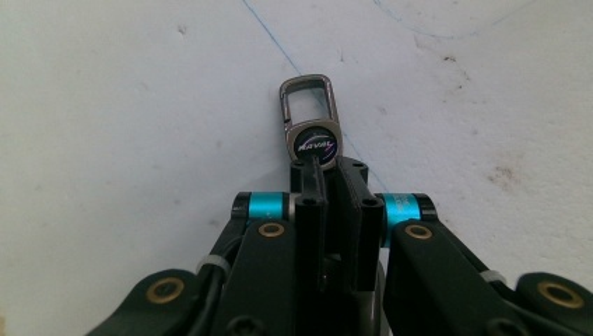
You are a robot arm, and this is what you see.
**Question:** Depth estimate for pixel (x=34, y=321), please. Use millimetres. Just the number.
**Answer:** 102

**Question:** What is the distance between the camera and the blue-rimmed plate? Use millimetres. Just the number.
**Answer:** no blue-rimmed plate in this image

**Question:** Locate a small metal keychain clip with one point.
**Answer:** (x=315, y=140)

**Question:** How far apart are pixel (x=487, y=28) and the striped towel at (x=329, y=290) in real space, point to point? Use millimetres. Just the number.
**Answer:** not visible

